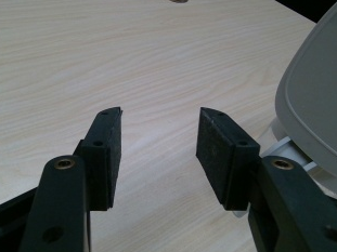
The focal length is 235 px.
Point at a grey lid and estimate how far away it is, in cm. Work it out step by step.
Pixel: (333, 95)
Edges: (325, 13), (325, 169)
Apparent size = 169 - 13 = 156 px
Physical size ≈ 7.7 cm
Distance = focal length · physical size / apparent size = 235 · 7.7 / 156 = 11.6 cm
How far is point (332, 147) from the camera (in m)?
0.117
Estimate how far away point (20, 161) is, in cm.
20.2
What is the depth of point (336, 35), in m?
0.104
